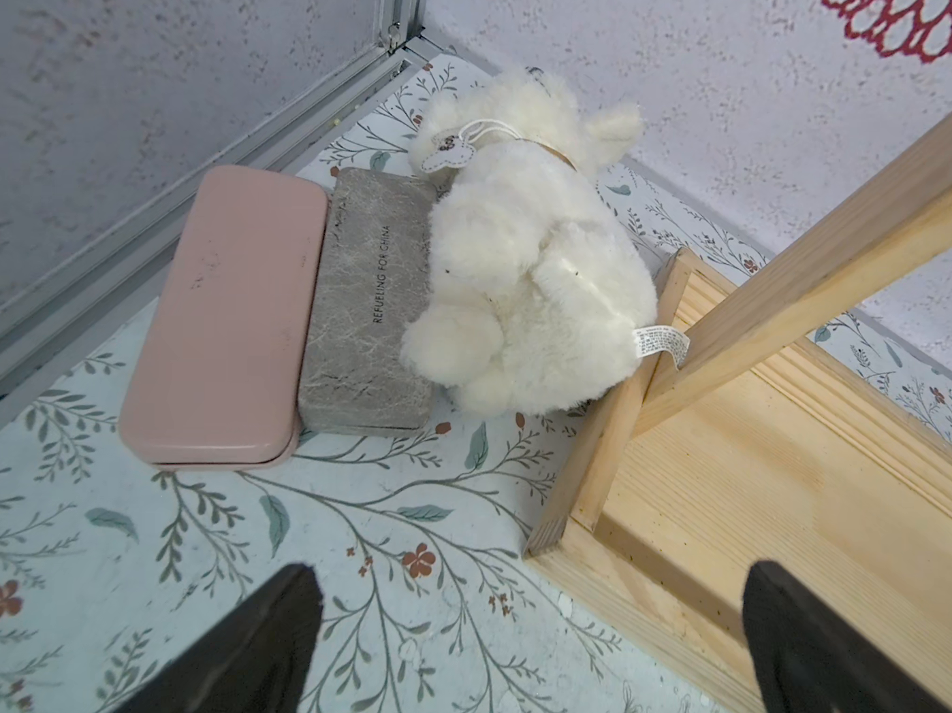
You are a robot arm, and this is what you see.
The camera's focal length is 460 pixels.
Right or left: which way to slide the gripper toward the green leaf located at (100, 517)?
left
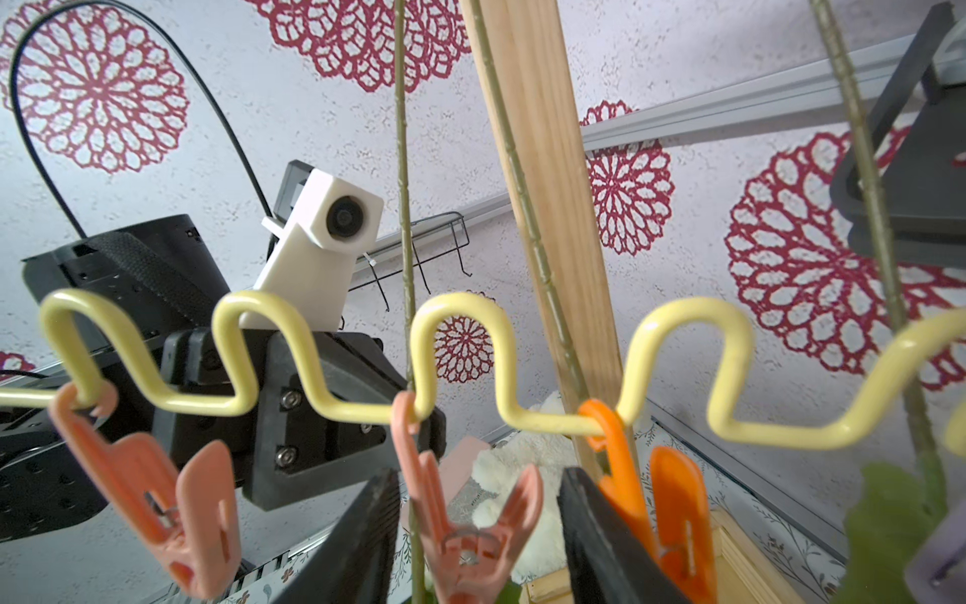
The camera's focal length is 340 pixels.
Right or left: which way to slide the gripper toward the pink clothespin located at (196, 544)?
left
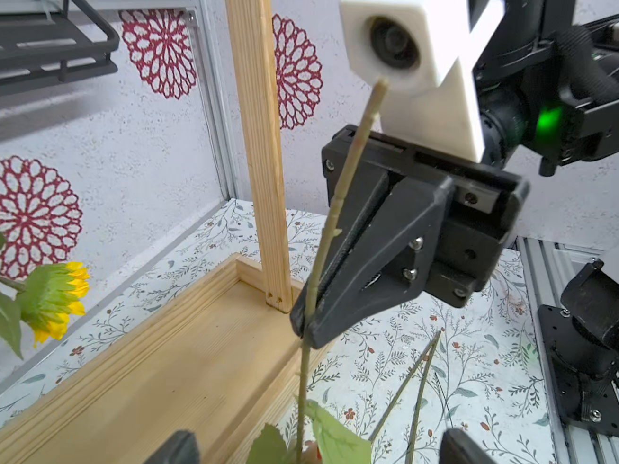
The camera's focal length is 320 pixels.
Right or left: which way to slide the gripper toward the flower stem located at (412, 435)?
right
